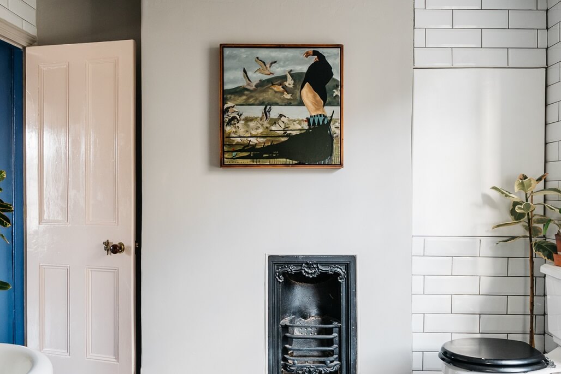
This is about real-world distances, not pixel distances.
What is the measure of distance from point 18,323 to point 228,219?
1.42m

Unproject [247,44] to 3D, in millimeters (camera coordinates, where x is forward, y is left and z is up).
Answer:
(2353, 173, 743)

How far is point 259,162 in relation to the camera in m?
2.34

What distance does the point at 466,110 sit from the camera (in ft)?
7.93

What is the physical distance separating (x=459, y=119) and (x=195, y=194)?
1.48 m

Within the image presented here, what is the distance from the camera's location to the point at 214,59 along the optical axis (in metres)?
2.40

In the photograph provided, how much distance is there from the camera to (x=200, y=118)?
7.87ft

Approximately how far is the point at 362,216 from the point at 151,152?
1.18 metres

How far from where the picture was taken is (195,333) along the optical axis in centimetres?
237

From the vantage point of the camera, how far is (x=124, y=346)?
2.42 metres

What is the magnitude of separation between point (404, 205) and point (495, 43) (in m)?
1.01

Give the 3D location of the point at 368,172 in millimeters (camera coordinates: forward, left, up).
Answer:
(2380, -475, 79)

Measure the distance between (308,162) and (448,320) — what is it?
1.15 metres

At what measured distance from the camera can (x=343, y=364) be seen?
2363mm

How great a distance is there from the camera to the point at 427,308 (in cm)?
240

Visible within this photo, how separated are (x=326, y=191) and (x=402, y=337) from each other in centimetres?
89

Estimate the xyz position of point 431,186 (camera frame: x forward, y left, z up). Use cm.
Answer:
(242, -83, 0)

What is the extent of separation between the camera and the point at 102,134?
2.48 meters
